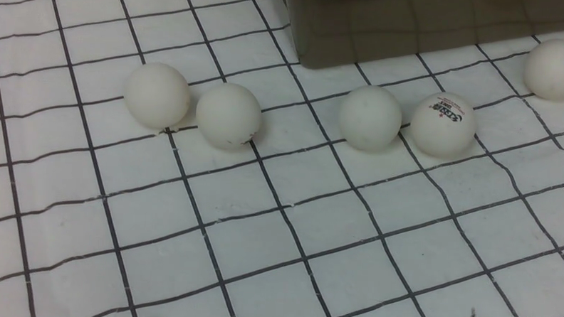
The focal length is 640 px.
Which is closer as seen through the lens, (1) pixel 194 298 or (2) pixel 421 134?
(1) pixel 194 298

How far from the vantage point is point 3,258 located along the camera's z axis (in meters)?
0.354

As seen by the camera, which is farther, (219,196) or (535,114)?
(535,114)

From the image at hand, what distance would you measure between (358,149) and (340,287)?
105mm

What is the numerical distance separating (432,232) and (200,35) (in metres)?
0.229

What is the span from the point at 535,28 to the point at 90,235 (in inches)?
14.15

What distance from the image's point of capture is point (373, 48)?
0.461 m

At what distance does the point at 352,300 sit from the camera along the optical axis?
34.7cm

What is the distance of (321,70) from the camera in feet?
1.536

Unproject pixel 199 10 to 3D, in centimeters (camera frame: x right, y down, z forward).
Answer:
(-6.3, -11.4, 50.7)

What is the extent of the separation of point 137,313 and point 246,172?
0.113 metres

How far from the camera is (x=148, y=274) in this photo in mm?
351

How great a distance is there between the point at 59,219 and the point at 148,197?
5.1cm

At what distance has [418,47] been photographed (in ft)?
1.556

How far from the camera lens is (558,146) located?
432 mm

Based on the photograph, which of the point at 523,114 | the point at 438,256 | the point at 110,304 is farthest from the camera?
the point at 523,114

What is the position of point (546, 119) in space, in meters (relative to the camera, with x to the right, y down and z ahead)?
(0.185, -0.027, 0.448)

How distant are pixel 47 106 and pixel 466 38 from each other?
0.299 meters

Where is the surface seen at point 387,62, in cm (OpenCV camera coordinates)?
(7.7, -7.1, 47.8)

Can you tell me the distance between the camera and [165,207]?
0.381 m

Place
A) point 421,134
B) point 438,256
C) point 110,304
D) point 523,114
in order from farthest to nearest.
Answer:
point 523,114, point 421,134, point 438,256, point 110,304

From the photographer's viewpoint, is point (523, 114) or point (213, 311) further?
point (523, 114)

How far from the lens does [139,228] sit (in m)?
0.371
